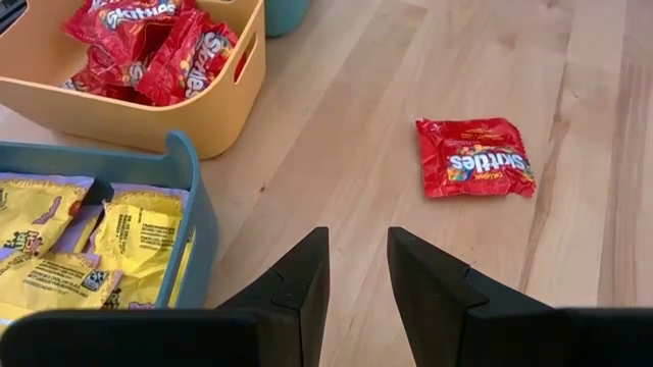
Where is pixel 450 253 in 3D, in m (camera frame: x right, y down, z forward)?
(0.083, 0.045, 0.225)

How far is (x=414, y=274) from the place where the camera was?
0.081 metres

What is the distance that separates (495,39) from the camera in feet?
1.048

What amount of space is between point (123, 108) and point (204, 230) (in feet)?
0.287

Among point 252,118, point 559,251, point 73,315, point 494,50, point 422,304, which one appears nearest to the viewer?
point 73,315

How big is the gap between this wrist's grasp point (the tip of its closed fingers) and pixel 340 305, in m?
0.115

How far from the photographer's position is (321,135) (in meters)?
0.269

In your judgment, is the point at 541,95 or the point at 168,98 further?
the point at 541,95

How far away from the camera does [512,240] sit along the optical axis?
0.750 ft

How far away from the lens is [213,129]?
0.224 m

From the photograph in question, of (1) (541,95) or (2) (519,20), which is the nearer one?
(1) (541,95)

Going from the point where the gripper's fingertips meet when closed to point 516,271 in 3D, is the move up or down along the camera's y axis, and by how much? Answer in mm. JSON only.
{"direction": "down", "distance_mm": 37}

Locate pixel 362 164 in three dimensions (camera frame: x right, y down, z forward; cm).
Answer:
(2.6, -1.7, 25.6)

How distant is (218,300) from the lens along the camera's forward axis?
212 millimetres

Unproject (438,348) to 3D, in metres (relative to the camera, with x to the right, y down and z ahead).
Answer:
(0.023, 0.034, 0.070)

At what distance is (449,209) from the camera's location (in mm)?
239

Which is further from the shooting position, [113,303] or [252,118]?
[252,118]

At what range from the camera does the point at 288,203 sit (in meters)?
0.242

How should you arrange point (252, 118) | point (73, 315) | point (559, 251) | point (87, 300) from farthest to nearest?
point (252, 118)
point (559, 251)
point (87, 300)
point (73, 315)

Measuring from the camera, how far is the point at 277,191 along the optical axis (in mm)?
247

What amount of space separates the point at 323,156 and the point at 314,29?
5.88 inches

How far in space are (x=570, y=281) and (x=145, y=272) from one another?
0.885 ft

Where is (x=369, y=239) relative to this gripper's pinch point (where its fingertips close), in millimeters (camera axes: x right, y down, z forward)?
(18, 17, 120)

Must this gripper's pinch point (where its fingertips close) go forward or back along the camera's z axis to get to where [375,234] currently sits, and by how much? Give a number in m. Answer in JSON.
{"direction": "forward", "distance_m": 0.121}

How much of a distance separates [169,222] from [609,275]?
288 millimetres

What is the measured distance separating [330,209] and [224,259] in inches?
3.15

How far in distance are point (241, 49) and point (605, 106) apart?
0.994 ft
